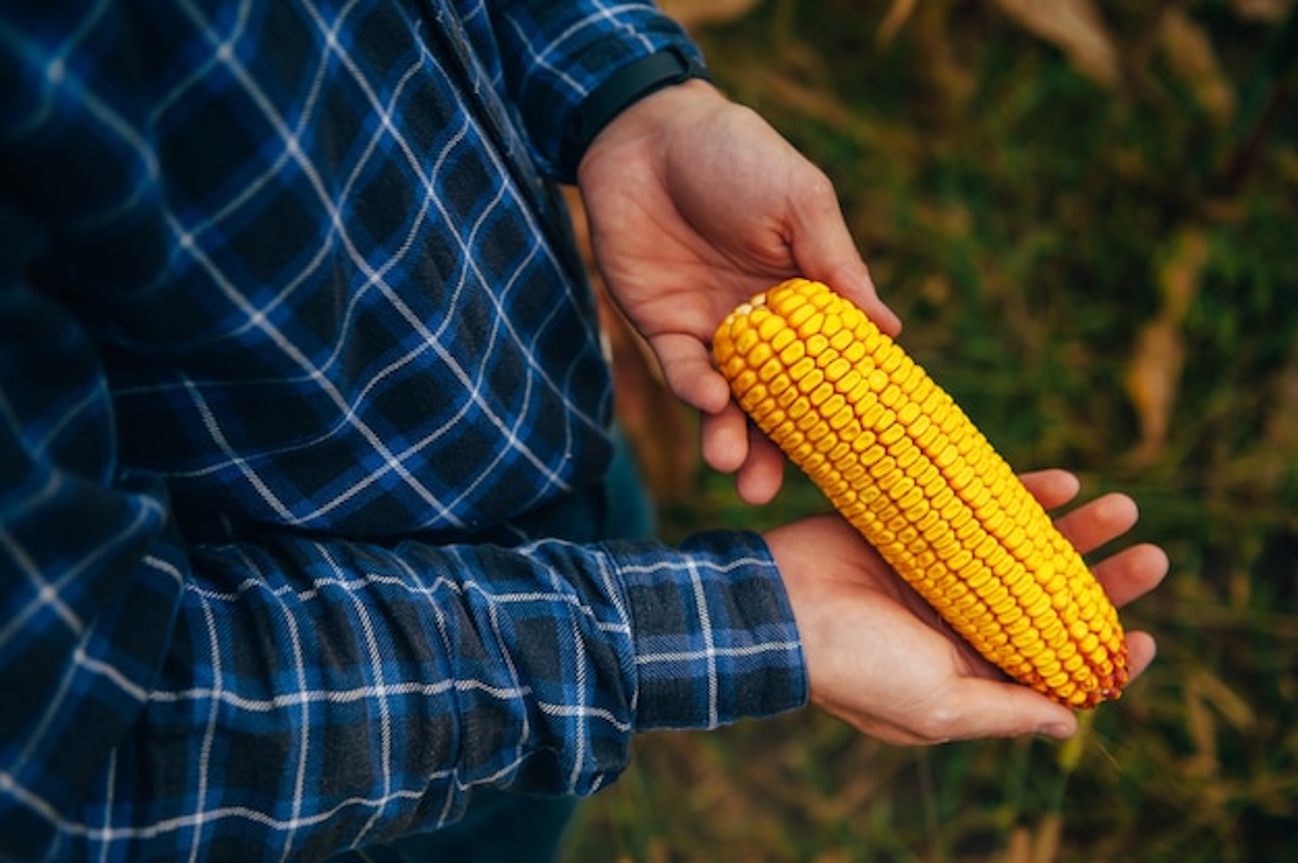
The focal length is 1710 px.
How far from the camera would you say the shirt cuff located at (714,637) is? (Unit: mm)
Looks like 723 mm.
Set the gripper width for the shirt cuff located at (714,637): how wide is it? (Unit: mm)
That'd be about 72 mm.
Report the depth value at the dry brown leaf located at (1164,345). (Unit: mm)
1200 mm or so.
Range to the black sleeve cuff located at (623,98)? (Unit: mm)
I'd say 794 mm.
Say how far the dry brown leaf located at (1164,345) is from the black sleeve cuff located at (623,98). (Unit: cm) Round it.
It's about 56 cm.
